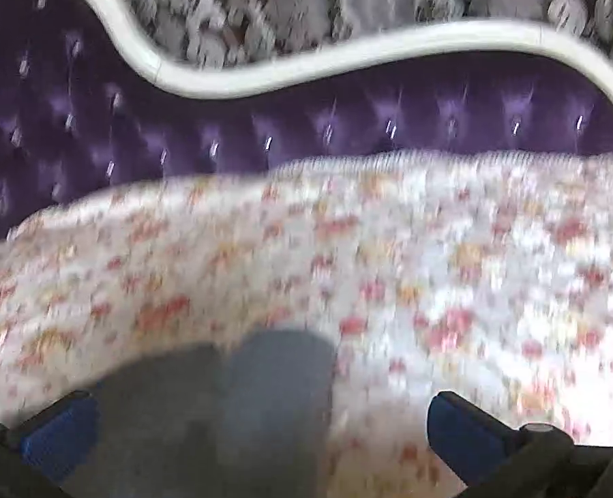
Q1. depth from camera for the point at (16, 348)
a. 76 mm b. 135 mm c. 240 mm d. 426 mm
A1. d

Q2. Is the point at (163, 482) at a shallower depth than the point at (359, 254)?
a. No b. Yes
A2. b

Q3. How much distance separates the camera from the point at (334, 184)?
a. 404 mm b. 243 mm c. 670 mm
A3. c

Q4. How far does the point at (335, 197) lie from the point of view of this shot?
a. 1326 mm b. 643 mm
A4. b

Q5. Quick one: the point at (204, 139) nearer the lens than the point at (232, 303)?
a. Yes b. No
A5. b

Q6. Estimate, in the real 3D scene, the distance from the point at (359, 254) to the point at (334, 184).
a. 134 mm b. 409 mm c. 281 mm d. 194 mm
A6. d

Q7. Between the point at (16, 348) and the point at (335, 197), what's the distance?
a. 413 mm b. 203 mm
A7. a

